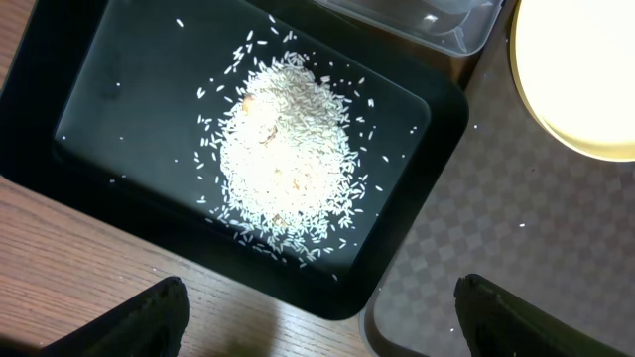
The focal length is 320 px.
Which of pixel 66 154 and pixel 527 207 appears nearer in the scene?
pixel 66 154

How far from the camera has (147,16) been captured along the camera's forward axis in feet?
0.75

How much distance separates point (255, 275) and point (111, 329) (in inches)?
7.15

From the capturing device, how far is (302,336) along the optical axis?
0.28 meters

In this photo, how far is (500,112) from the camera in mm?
253

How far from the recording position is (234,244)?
0.26 metres

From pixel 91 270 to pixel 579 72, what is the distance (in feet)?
1.38

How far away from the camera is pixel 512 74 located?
24.8 centimetres

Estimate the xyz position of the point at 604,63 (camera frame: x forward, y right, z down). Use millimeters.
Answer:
(250, 223, -90)

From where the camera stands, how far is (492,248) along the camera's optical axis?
27.1cm

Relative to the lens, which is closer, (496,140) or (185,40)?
(185,40)

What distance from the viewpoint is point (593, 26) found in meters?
0.24

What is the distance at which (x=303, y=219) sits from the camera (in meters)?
0.26

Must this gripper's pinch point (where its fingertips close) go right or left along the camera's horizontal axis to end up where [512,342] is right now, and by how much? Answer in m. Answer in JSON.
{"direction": "right", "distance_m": 0.043}

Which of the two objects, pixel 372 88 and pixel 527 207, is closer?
pixel 372 88

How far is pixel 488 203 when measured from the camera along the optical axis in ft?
0.87

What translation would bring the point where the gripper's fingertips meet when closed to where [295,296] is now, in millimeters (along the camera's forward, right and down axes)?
(143, -17, 53)

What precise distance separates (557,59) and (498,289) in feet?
0.81

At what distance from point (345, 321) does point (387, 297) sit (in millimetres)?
42

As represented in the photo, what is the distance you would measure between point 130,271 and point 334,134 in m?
0.20

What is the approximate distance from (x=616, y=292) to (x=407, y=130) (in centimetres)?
24.1

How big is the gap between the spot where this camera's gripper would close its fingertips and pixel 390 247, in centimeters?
15.7

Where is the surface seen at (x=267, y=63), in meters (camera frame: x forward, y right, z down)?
(0.238, -0.039, -0.086)

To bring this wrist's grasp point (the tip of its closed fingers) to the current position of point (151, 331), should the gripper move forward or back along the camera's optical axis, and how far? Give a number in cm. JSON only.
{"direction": "back", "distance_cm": 1.9}

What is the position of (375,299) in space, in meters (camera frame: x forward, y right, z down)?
(0.273, 0.047, 0.102)
